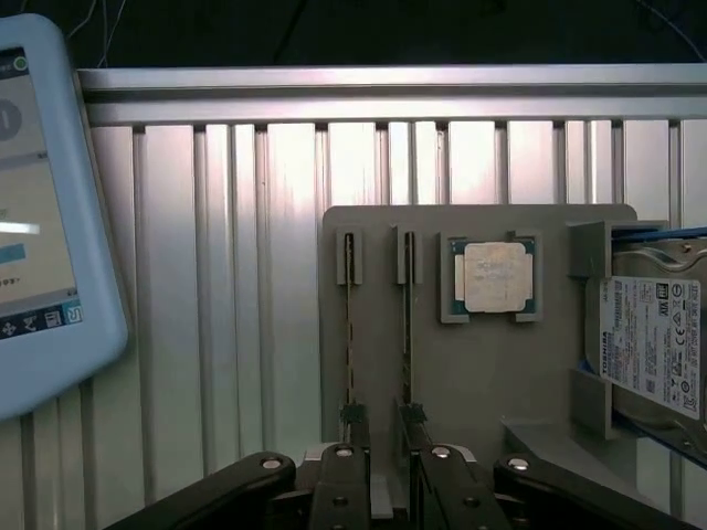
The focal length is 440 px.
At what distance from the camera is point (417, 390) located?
0.282m

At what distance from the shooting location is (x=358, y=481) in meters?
0.094

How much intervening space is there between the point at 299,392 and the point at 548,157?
228mm

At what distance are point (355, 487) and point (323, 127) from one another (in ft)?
0.808

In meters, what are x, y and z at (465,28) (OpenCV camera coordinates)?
(0.292, -0.625, 1.111)

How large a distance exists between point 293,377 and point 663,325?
210mm

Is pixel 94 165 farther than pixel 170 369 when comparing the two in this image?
No

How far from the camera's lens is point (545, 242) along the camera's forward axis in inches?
11.15

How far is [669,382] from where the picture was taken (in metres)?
0.205

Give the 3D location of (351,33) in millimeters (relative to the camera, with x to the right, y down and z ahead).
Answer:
(-1, -601, 1096)

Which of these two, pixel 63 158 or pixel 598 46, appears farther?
pixel 598 46

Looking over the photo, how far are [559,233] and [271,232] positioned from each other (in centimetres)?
18.9

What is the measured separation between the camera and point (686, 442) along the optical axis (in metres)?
0.196

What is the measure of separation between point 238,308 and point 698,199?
320mm

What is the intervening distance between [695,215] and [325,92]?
0.869ft

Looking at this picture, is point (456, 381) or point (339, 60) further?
point (339, 60)

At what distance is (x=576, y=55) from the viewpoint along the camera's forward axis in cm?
113.1

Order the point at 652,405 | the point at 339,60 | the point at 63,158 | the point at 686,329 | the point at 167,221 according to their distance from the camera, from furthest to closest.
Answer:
the point at 339,60
the point at 167,221
the point at 63,158
the point at 652,405
the point at 686,329

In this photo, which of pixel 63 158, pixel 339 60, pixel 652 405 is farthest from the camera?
pixel 339 60

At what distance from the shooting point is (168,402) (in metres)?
0.285

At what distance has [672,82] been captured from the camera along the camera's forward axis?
293mm

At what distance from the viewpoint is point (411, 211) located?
11.10 inches

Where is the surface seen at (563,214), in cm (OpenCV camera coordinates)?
(13.9, -3.7, 28.4)
